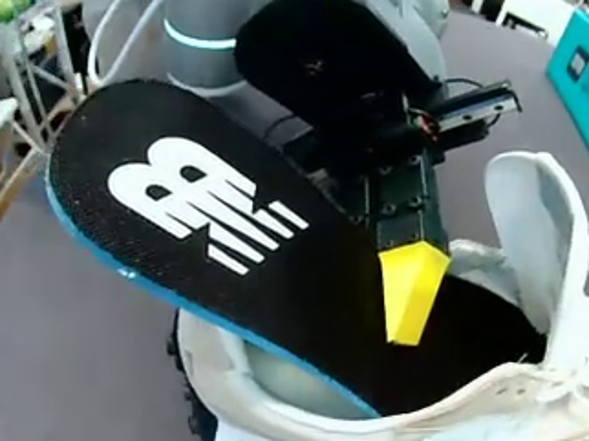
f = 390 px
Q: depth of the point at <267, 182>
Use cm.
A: about 11.9 centimeters
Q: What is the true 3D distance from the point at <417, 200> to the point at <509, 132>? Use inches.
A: about 12.9 inches
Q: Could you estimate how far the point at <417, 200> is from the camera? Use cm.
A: about 14.8 centimeters
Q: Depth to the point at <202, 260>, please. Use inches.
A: about 3.6 inches
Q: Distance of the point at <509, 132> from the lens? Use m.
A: about 0.394 meters
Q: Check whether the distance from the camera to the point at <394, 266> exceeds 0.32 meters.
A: no
